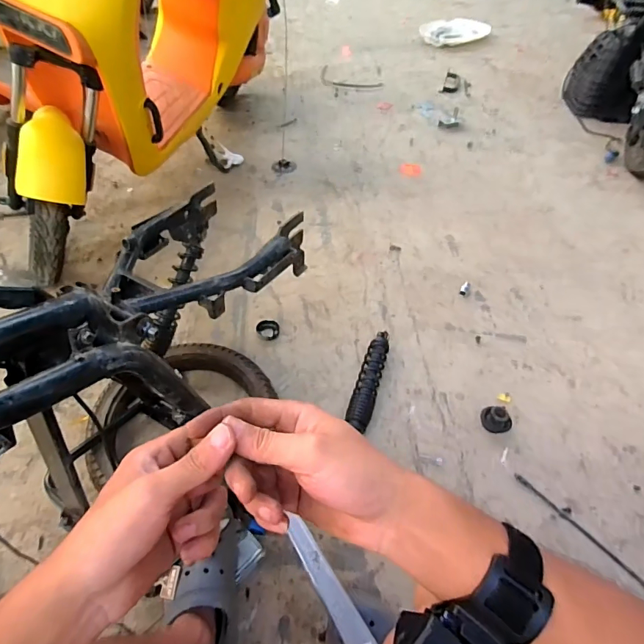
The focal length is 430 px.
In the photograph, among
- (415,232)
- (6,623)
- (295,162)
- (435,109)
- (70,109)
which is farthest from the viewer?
(435,109)

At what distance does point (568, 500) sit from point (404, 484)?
0.684 m

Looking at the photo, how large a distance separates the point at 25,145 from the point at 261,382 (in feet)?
2.281

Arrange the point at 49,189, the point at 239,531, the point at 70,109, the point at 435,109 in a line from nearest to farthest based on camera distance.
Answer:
1. the point at 239,531
2. the point at 49,189
3. the point at 70,109
4. the point at 435,109

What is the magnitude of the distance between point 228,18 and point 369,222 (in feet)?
2.385

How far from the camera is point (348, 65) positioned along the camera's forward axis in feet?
6.856

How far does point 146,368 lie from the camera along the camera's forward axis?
1.492 feet

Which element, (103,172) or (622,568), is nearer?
(622,568)

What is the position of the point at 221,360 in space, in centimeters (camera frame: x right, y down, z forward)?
(-20.9, 8.0, 86.5)

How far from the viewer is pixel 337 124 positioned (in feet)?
5.605

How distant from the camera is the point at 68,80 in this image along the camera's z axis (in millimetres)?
949

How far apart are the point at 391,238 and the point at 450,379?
47.4cm

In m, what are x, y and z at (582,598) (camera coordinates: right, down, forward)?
(0.142, 0.154, 0.258)

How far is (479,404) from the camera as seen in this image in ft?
2.987

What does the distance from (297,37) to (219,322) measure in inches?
78.87

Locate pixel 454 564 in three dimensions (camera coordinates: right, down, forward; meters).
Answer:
(0.076, 0.143, 0.264)

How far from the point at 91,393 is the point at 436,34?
2448mm

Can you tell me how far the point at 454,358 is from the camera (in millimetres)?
997

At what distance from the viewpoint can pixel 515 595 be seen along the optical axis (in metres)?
0.253

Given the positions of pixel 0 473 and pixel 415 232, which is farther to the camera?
pixel 415 232

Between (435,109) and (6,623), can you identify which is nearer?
(6,623)

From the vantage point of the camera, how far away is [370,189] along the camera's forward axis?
141.8 cm

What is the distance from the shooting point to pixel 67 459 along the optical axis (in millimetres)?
506
